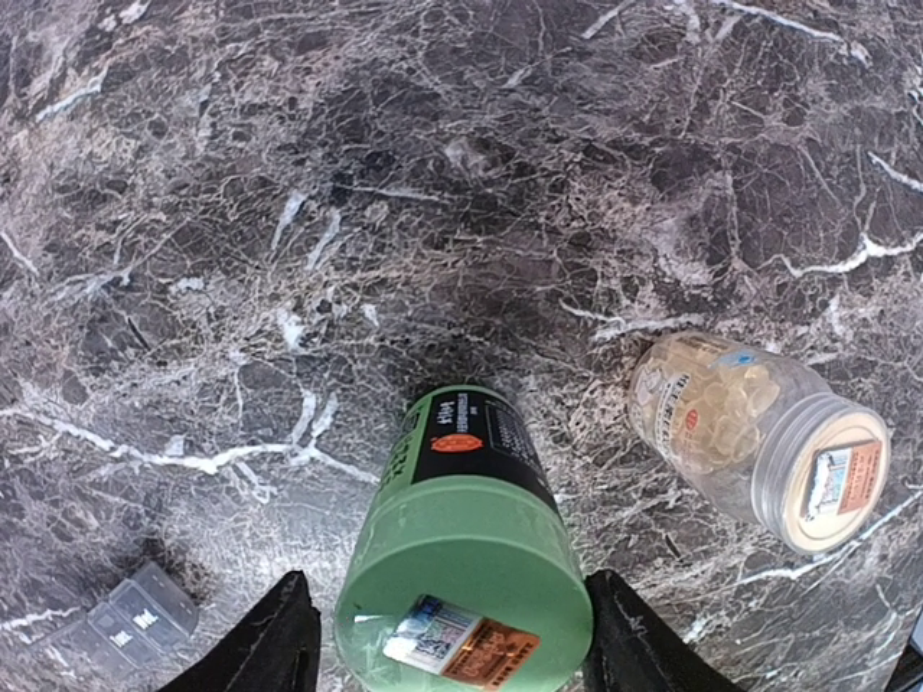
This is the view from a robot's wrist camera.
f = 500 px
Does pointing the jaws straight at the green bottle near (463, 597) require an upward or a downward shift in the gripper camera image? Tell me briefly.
Should be up.
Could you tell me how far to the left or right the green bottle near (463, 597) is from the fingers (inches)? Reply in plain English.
0.1 inches to the right to line up with the green bottle near (463, 597).
